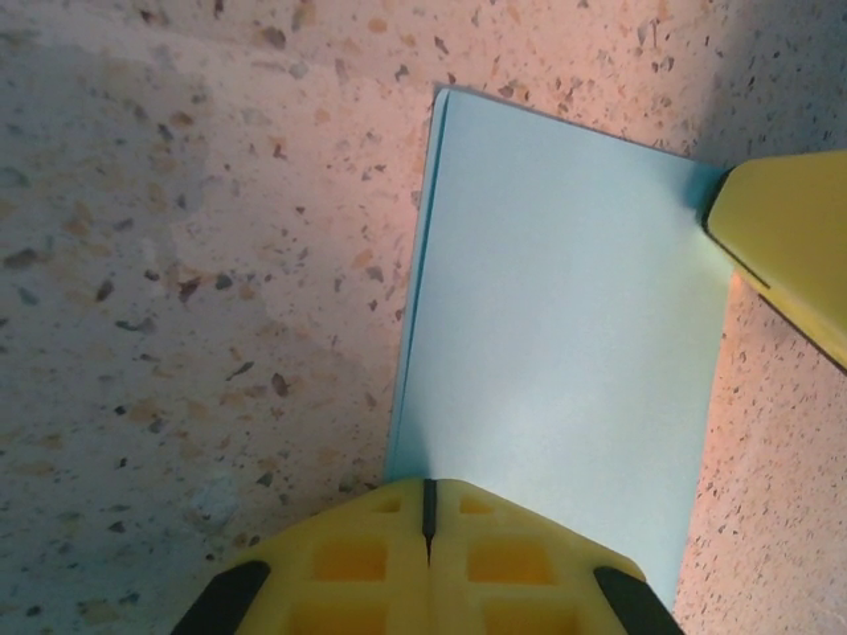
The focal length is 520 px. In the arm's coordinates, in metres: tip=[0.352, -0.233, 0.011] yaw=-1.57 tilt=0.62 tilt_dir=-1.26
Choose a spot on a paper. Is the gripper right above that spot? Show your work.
Paper: at (569, 287)
Where the gripper would land: (424, 499)
Gap right in the image ≈ 0.033 m
Gap up in the image ≈ 0.036 m
Image right, in the arm's axes = (cos(yaw), sin(yaw)) = (cos(-1.57), sin(-1.57)) = (0.001, -1.000)
Image up, in the arm's axes = (-sin(yaw), cos(yaw)) = (1.000, 0.001)
Move = gap right × image right + gap up × image up = 0.033 × (0.001, -1.000) + 0.036 × (1.000, 0.001) = (0.036, -0.033) m
Goal = tip + move = (0.352, -0.233) + (0.036, -0.033) = (0.388, -0.266) m
Length of the move = √(0.036² + (-0.033)²) = 0.049 m
Lined up (within 0.02 m)? 0.049 ≥ 0.02, so no
